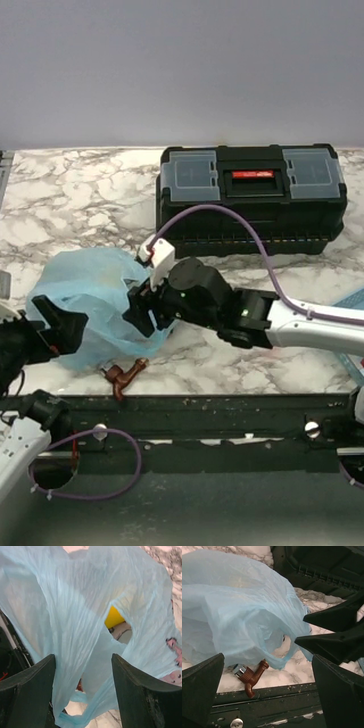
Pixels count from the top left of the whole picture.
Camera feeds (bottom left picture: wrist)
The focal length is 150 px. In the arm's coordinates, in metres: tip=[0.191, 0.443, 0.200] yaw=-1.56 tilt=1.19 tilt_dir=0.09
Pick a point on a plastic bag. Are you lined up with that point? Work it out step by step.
Plastic bag: pixel (61, 610)
Spot straight below the gripper: (83, 657)
Error right in the picture: about -0.018 m
Error up in the picture: about 0.045 m
Picture right, in the arm's axes = (cos(yaw), sin(yaw)) = (cos(-1.56), sin(-1.56)) = (0.011, -1.000)
Picture up, in the arm's axes = (-sin(yaw), cos(yaw)) = (1.000, 0.011)
Move = error right * picture right + error up * picture up = -0.018 * (0.011, -1.000) + 0.045 * (1.000, 0.011) = (0.045, 0.018) m
Goal = tip + move = (0.191, 0.443) + (0.045, 0.018) = (0.236, 0.461) m
Length of the move = sqrt(0.045^2 + 0.018^2) = 0.048 m
Lined up (within 0.02 m)? 0.048 >= 0.02, so no
